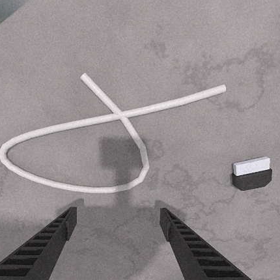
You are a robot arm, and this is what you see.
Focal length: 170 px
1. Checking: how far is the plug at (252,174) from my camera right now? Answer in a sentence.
From the lens, the plug at (252,174) is about 171 mm away.
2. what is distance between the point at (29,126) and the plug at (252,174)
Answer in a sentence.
In the real scene, the point at (29,126) and the plug at (252,174) are separated by 210 mm, point to point.
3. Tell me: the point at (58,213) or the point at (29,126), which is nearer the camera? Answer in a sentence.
Looking at the point at (58,213) and the point at (29,126), the camera sits closer to the point at (29,126).
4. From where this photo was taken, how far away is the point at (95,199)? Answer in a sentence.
From the viewpoint of this photo, the point at (95,199) is 181 mm away.
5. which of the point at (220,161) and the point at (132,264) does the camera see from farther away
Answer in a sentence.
Given the point at (220,161) and the point at (132,264), the farther one from the lens is the point at (132,264).
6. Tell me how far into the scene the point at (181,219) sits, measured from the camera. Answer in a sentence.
The point at (181,219) has a depth from the camera of 195 mm.
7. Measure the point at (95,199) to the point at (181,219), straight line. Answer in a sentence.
In the real scene, the point at (95,199) and the point at (181,219) are separated by 98 mm, point to point.
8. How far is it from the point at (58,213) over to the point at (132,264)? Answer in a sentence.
The straight-line distance between the point at (58,213) and the point at (132,264) is 115 mm.
